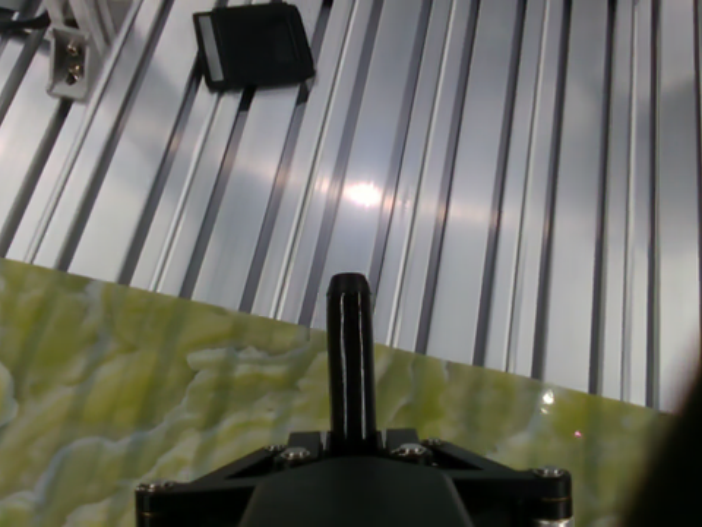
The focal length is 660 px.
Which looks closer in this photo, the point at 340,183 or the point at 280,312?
the point at 280,312

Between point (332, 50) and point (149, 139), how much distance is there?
162 mm

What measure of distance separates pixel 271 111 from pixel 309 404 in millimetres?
223

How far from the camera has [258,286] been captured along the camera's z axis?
0.45 m

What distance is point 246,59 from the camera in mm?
507

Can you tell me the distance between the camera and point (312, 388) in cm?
42.0

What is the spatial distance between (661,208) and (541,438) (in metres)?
0.21

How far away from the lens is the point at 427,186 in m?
0.49

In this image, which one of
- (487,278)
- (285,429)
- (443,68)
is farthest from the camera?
(443,68)

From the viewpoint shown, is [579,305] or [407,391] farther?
[579,305]

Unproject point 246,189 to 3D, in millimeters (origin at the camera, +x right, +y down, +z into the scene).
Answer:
(-75, -53, 472)

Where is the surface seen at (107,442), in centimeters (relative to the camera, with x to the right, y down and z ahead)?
(-14.4, 10.6, 39.2)

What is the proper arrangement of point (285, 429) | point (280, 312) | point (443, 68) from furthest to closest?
point (443, 68), point (280, 312), point (285, 429)

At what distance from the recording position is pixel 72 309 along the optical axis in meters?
0.42

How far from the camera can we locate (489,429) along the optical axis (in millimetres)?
424

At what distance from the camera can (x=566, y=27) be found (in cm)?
57.2

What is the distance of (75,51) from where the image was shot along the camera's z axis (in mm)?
478

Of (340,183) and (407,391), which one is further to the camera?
(340,183)

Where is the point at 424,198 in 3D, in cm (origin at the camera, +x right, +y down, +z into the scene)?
(5.5, -4.8, 48.9)

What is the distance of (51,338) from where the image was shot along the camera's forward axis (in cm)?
41.2

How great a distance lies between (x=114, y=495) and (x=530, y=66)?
44.4 centimetres

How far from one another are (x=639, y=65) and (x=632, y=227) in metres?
0.16

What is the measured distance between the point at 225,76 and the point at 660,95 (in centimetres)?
35.8
